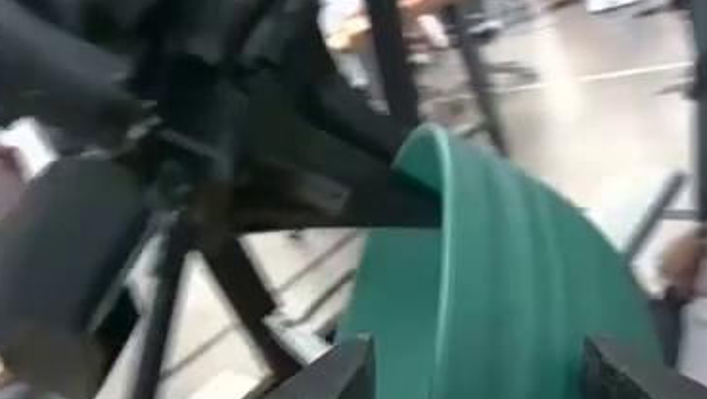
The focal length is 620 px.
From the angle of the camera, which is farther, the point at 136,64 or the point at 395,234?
the point at 395,234

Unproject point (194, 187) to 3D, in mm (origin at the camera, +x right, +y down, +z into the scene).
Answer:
(-42, -3, 174)

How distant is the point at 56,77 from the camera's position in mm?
171

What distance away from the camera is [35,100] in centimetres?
17.4

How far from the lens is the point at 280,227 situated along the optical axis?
0.665 feet

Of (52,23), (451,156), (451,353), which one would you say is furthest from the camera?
(52,23)

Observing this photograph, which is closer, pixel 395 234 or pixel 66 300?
pixel 66 300

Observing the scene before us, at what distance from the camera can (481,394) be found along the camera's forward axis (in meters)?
0.10

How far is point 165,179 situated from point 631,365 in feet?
0.43

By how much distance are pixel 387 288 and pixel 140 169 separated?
0.09 metres

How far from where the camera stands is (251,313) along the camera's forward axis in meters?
0.55

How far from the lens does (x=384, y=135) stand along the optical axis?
0.658ft

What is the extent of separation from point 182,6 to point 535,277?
0.12m

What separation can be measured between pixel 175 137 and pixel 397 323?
0.303 ft

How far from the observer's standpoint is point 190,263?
0.54 metres

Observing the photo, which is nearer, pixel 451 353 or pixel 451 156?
pixel 451 353

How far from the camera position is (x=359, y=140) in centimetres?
19.8

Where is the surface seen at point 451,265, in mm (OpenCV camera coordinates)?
(17, 11, 104)

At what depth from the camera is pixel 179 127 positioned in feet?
0.57

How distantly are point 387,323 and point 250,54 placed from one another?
0.315 ft

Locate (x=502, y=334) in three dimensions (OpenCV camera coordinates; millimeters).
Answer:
(26, 23, 103)

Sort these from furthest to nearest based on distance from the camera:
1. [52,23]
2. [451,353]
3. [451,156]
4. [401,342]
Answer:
[401,342] > [52,23] > [451,156] > [451,353]

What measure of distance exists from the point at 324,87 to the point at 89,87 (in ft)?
0.21
